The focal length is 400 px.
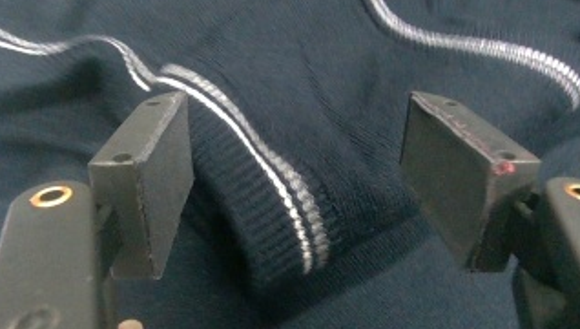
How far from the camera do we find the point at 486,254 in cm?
8.5

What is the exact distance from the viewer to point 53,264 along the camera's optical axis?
59 millimetres

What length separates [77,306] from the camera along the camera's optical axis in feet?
0.17

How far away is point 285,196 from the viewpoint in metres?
0.12

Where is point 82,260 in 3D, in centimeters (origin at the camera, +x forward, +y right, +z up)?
(6.0, -3.2, -1.5)

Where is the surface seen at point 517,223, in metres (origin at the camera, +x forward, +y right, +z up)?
(0.080, 0.045, -0.012)

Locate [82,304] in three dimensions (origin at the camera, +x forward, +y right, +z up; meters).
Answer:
(0.053, -0.028, -0.019)

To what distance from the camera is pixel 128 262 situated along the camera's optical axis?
0.263 ft

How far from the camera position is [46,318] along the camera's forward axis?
51 millimetres

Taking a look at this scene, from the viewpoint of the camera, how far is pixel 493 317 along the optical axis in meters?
0.13

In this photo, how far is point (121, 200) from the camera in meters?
0.07

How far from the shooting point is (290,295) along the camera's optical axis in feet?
0.39
